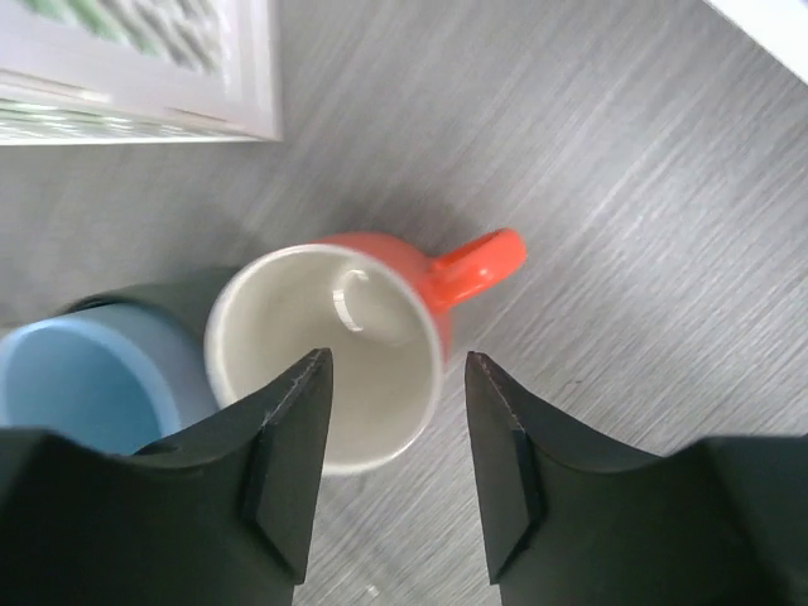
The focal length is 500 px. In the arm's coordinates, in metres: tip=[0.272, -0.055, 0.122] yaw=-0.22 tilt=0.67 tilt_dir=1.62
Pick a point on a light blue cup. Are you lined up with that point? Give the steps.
Light blue cup: pixel (110, 375)
Where the gripper would land, going straight down: (445, 289)
Offset right in the picture ≈ -0.144 m
Offset up in the picture ≈ -0.033 m
Picture right, in the arm's axes = (cos(yaw), sin(yaw)) = (cos(-0.22), sin(-0.22)) = (0.976, -0.218)
Picture up, in the arm's axes = (-sin(yaw), cos(yaw)) = (0.218, 0.976)
Move = offset right · picture right + offset up · picture up = -0.144 · (0.976, -0.218) + (-0.033) · (0.218, 0.976) = (-0.148, -0.001) m
Goal = tip + move = (0.272, -0.055) + (-0.148, -0.001) = (0.124, -0.056) m
Distance to move = √((-0.148)² + (-0.001)²) = 0.148 m
Lined up (within 0.02 m)? 0.148 ≥ 0.02, so no
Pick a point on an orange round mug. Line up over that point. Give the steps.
Orange round mug: pixel (362, 296)
Where the gripper would land, going straight down: (445, 289)
Offset right in the picture ≈ -0.040 m
Offset up in the picture ≈ -0.003 m
Picture right, in the arm's axes = (cos(yaw), sin(yaw)) = (cos(-0.22), sin(-0.22)) = (0.976, -0.218)
Picture up, in the arm's axes = (-sin(yaw), cos(yaw)) = (0.218, 0.976)
Move = offset right · picture right + offset up · picture up = -0.040 · (0.976, -0.218) + (-0.003) · (0.218, 0.976) = (-0.040, 0.006) m
Goal = tip + move = (0.272, -0.055) + (-0.040, 0.006) = (0.232, -0.049) m
Distance to move = √((-0.040)² + 0.006²) = 0.040 m
Lined up already (within 0.02 m)? 0.040 ≥ 0.02, so no
